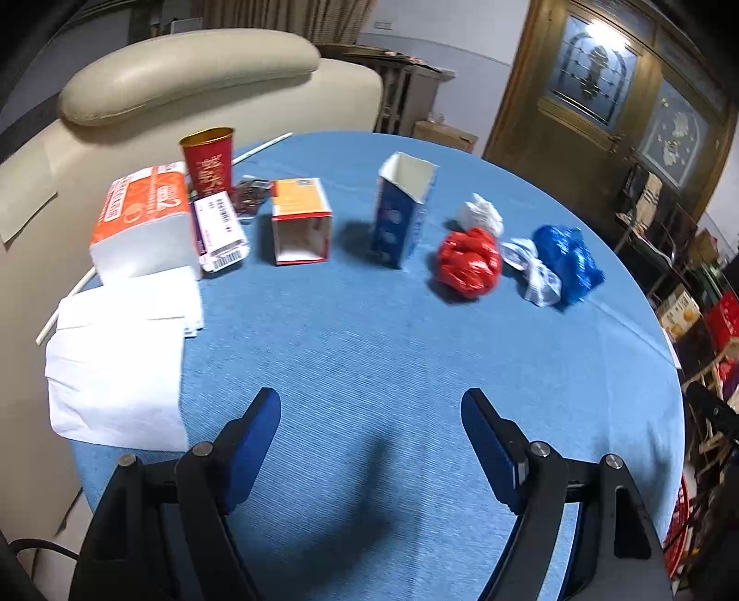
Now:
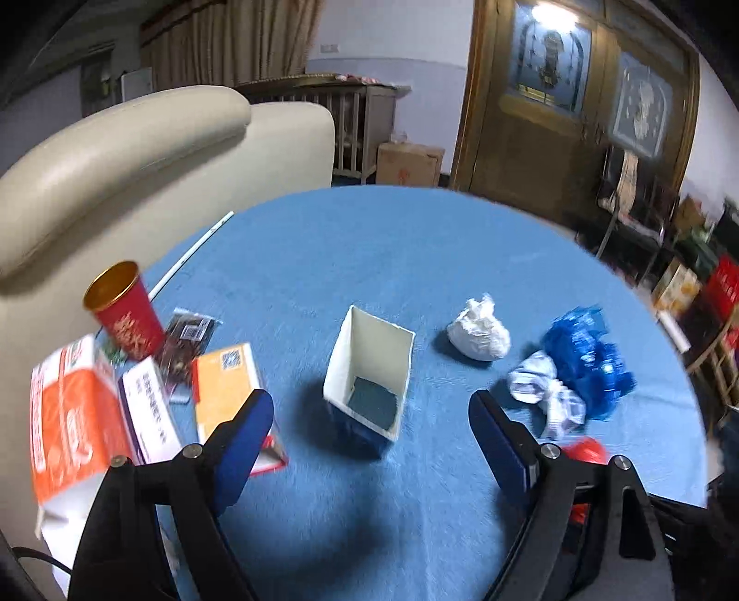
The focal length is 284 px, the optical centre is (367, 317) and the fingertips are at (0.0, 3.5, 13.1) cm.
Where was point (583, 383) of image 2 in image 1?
[559, 264]
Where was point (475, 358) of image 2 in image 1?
[474, 228]
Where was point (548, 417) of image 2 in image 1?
[529, 281]
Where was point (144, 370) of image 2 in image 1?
[218, 197]
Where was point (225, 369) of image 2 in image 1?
[299, 185]
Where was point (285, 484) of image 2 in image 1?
[323, 271]
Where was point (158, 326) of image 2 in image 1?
[229, 181]
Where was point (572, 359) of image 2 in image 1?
[550, 246]
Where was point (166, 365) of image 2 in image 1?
[235, 202]
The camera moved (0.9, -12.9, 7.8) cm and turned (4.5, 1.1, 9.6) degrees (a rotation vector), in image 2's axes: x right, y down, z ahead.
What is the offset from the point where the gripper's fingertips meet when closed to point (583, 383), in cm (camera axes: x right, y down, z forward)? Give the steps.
Match in image 1: (559, 264)
Lens distortion: too large to triangulate
Depth by eye ≈ 18.5 cm
Right of the camera ≈ 18.4 cm
Down from the camera ≈ 5.6 cm
From the fingertips = (right, down, depth) − fingertips = (18.4, 5.6, 18.5) − (0.0, 3.5, 13.1) = (18.4, 2.1, 5.4) cm
Is that point where the fingertips would close? no
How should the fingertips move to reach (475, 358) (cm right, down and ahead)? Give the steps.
Match in image 1: (474, 228)
Lens distortion: too large to triangulate
Depth by eye ≈ 24.0 cm
Right of the camera ≈ 9.7 cm
Down from the camera ≈ 3.7 cm
From the fingertips = (right, down, depth) − fingertips = (9.7, 3.7, 24.0) − (0.0, 3.5, 13.1) = (9.7, 0.2, 10.9) cm
Is that point where the fingertips would close? no
